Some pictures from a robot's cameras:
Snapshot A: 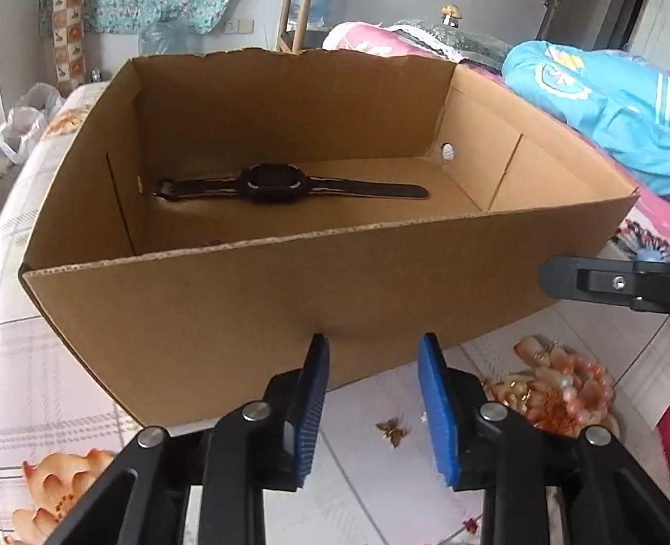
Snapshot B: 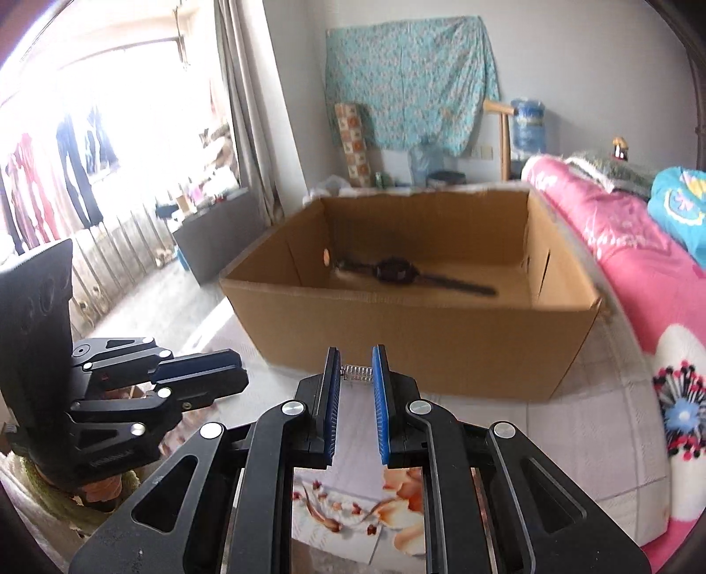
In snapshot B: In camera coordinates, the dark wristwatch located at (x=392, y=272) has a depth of 360mm.
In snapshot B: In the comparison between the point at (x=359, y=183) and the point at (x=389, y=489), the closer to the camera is the point at (x=389, y=489).
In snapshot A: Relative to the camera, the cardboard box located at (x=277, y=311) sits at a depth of 105mm.
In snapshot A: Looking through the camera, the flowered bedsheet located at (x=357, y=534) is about 127mm away.
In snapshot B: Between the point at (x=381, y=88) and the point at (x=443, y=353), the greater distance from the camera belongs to the point at (x=381, y=88).
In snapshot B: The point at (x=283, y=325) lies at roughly 222mm from the camera.
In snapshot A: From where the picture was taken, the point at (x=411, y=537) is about 127mm away.
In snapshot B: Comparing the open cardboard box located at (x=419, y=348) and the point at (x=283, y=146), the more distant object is the point at (x=283, y=146).
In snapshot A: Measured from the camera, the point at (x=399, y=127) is 325mm away.
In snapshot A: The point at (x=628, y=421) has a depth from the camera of 169mm.
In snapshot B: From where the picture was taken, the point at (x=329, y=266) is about 420mm away.
